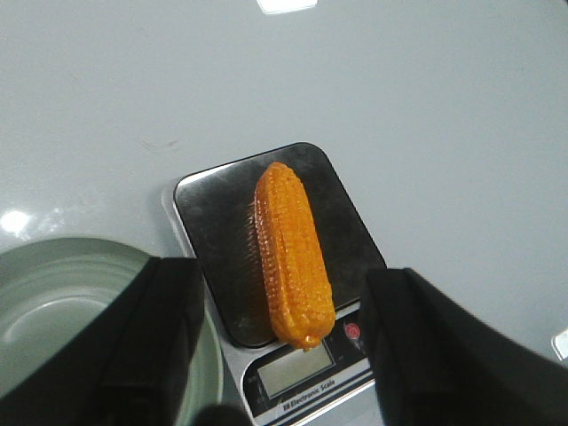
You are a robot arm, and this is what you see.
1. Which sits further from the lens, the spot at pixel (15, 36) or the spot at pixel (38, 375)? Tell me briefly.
I think the spot at pixel (15, 36).
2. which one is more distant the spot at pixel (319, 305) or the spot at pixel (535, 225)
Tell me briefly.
My answer is the spot at pixel (535, 225).
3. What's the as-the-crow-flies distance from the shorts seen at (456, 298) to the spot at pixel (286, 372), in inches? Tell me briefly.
I don't see the shorts anywhere in the frame.
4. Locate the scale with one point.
(212, 231)
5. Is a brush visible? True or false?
false
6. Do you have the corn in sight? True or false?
true
